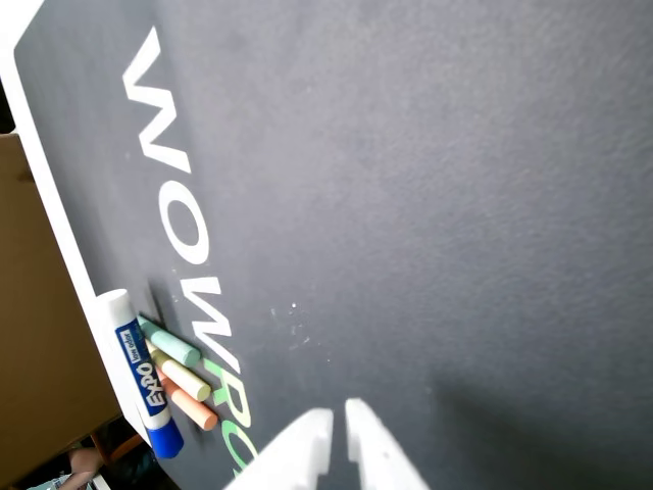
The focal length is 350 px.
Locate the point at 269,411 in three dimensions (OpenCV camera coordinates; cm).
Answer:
(-2.5, 7.4, 16.3)

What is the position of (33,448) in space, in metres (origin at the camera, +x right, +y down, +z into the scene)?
(-0.369, 0.252, 0.439)

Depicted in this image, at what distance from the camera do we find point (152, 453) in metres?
1.531

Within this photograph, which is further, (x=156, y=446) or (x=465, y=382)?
(x=156, y=446)

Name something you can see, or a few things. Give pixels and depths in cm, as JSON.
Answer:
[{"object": "blue marker", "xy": [138, 373], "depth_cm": 21.3}]

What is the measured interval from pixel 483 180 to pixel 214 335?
0.484ft

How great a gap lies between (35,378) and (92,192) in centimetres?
35.2

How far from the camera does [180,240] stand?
0.549ft

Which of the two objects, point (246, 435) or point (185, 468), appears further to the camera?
point (185, 468)

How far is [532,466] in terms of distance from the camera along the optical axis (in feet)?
0.274

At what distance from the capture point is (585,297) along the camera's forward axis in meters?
0.065

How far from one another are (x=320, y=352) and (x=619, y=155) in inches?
3.84

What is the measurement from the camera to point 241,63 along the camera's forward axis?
0.103 metres

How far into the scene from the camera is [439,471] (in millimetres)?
104

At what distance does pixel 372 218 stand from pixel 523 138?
0.038m

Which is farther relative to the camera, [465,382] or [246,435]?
[246,435]

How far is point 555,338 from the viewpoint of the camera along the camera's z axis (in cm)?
7.1

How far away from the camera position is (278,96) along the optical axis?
0.323ft
